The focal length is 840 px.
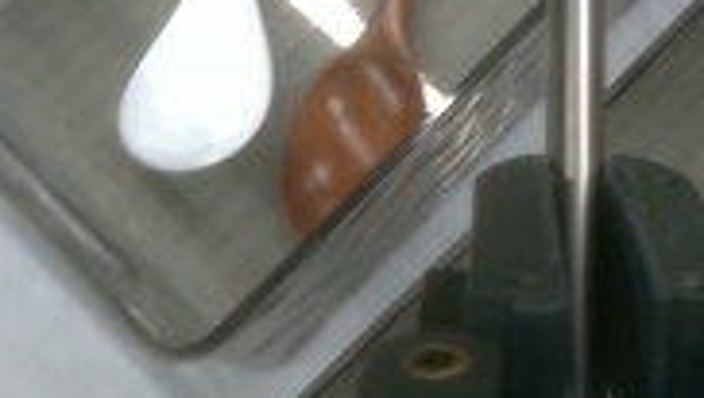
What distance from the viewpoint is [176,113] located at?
0.252 m

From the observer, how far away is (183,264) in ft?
0.868

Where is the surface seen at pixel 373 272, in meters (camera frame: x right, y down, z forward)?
(0.007, 0.022, 0.253)

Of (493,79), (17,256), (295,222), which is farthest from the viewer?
(17,256)

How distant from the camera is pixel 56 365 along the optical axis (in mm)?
264

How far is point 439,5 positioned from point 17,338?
0.532ft

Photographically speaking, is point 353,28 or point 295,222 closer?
point 295,222

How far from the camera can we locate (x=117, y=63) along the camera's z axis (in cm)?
28.4

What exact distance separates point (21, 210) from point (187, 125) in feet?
0.212

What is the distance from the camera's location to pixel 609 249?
0.284 ft

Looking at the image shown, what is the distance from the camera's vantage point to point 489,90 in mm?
200

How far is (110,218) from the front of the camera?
27.2cm

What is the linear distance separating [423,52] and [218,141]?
0.071m

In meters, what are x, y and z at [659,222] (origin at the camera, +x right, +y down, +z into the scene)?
(0.030, 0.002, 0.080)

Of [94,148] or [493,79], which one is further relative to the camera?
[94,148]

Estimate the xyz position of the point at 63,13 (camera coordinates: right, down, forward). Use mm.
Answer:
(-91, -61, 291)

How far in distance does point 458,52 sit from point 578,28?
184 millimetres

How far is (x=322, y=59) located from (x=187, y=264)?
7.6cm

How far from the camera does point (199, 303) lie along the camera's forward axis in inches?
10.28

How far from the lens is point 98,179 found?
0.275m

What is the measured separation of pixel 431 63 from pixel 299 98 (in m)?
0.043

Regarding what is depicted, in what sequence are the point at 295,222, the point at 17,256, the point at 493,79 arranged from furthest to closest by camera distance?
1. the point at 17,256
2. the point at 295,222
3. the point at 493,79

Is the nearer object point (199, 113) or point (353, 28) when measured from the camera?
point (199, 113)
